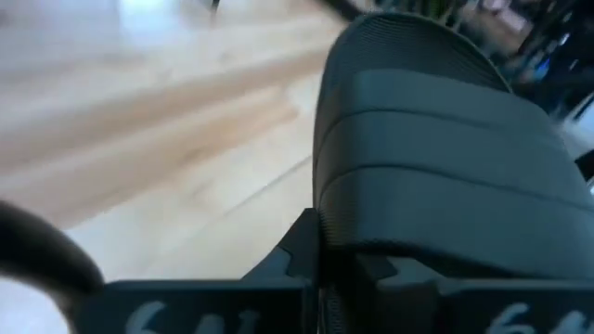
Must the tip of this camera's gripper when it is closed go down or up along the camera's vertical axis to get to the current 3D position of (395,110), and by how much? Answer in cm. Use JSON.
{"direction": "up", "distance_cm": 4.0}

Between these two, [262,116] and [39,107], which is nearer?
[39,107]

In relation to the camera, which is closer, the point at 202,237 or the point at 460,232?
the point at 460,232

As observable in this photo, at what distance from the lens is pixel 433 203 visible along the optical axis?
0.09 m

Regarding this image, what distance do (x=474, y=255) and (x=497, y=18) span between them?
6.638 feet

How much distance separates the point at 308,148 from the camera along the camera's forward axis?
300 millimetres

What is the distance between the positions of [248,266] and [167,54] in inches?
8.71

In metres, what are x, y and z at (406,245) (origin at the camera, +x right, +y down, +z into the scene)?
(0.028, 0.020, 0.079)

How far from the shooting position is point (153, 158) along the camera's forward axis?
218mm

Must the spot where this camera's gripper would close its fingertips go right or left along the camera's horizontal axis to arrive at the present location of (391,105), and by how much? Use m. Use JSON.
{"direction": "right", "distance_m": 0.023}

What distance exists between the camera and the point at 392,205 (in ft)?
0.28

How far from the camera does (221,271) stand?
0.19 metres

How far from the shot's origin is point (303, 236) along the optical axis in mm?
80

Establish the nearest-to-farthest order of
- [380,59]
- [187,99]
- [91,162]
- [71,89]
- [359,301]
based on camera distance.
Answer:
[359,301]
[380,59]
[91,162]
[71,89]
[187,99]

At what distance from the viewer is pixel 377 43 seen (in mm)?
145

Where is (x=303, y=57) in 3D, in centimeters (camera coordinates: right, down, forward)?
(0.5, -15.4, 40.9)

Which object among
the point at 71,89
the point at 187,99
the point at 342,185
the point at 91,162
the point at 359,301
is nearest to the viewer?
the point at 359,301

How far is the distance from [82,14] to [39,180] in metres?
0.18

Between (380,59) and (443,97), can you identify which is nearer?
(443,97)

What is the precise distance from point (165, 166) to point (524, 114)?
8.34 inches

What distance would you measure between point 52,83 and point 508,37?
190.8 cm

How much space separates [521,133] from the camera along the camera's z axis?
10.8 cm

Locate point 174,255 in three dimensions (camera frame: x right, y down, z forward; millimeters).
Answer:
(-77, 53, 184)

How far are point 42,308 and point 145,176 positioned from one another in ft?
0.30

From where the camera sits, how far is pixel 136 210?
0.19 meters

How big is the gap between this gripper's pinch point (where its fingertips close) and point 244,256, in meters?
0.11

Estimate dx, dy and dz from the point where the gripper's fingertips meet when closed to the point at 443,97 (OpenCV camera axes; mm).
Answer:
(44, -46, 2)
